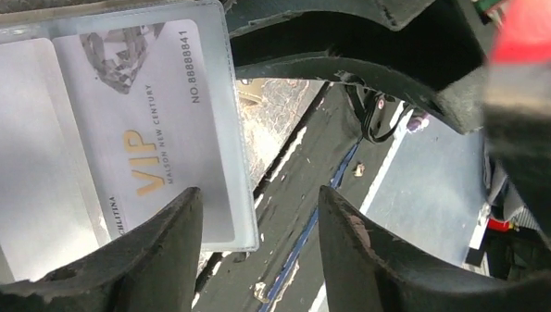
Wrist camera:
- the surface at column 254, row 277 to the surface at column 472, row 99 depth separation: 15.9 centimetres
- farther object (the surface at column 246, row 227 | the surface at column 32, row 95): the surface at column 246, row 227
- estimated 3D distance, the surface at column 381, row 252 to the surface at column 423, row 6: 5.1 centimetres
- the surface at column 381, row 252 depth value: 8.7 centimetres
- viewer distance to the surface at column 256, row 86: 22.7 centimetres
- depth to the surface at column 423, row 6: 7.7 centimetres
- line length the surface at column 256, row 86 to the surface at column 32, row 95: 12.3 centimetres
